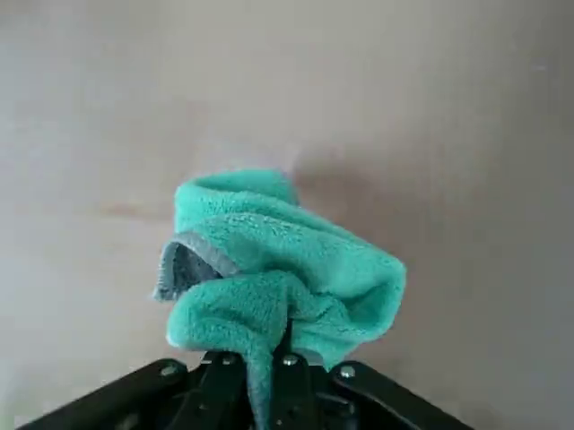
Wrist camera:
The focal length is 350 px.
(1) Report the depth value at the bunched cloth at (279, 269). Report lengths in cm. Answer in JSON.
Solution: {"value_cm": 13.5}
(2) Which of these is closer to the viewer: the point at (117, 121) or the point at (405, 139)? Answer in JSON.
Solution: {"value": "point at (405, 139)"}
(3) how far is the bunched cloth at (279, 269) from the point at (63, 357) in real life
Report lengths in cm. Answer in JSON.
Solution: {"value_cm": 37.8}
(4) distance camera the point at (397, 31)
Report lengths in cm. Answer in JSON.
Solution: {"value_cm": 23.5}
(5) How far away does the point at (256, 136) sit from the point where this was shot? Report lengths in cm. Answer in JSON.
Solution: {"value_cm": 27.8}
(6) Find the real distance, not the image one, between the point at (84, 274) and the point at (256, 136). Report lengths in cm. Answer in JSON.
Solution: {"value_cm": 23.6}
